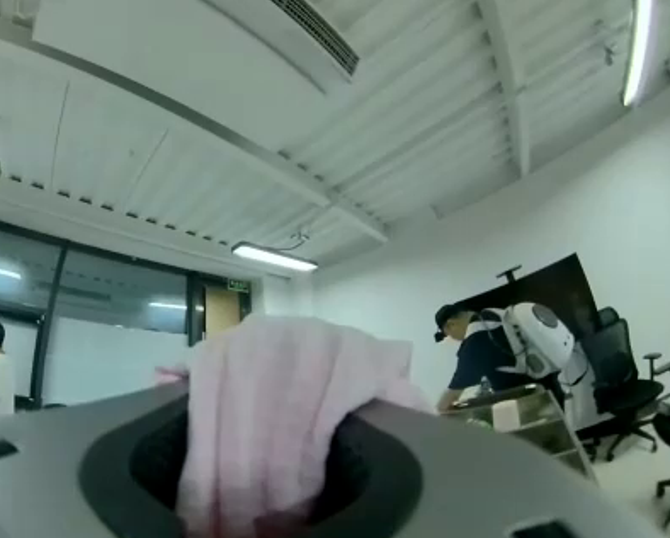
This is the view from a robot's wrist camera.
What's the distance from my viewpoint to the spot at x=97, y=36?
0.510 m
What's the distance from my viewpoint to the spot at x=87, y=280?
1.930 m
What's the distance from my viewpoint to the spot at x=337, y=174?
2.361 m
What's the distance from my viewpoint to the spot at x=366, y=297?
3.611 m
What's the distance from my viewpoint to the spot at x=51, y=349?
1.445 m
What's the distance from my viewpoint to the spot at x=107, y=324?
2.017 m
